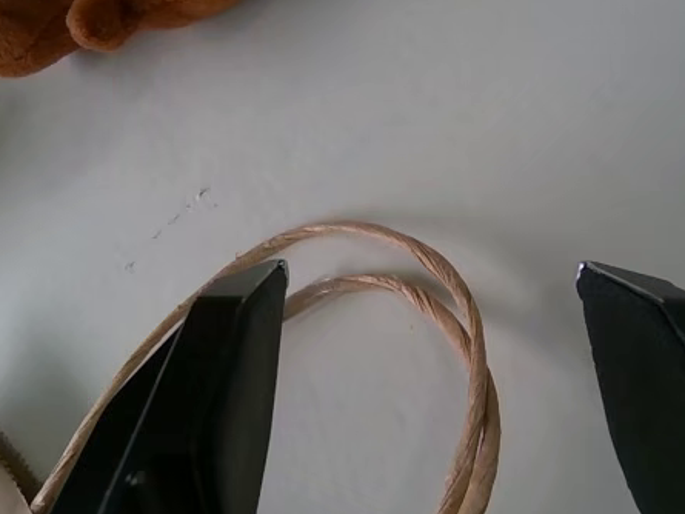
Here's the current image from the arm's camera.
Please compute the straight-line distance between point 514,48 and point 385,440. Report lengths in centimeters. Reply in plain English. -> Between point 514,48 and point 385,440, the distance is 10.3 cm.
how far is it point 239,327 to point 624,300
Report lengths in centimeters. Reply in plain English. -> The distance from point 239,327 to point 624,300 is 5.4 cm.
How far off is point 402,479 from whoever took this picture? Report lengths in centimeters. Reply in plain English. -> In this image, the depth of point 402,479 is roughly 12.8 cm.
